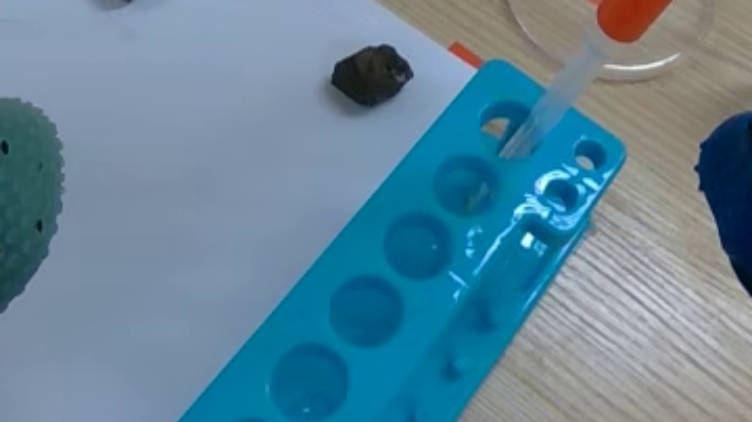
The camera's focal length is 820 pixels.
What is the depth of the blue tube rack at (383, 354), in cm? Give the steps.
True span: about 5.6 cm
Edges: (299, 281), (467, 402)
Span in pixels = sqrt((467 - 299)^2 + (402 - 281)^2) = 207 px
Distance from the camera = focal length * true span / span in pixels = 820 * 5.6 / 207 = 22.2 cm
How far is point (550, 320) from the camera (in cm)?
29.4
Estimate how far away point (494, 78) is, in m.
0.25
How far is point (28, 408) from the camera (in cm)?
25.8
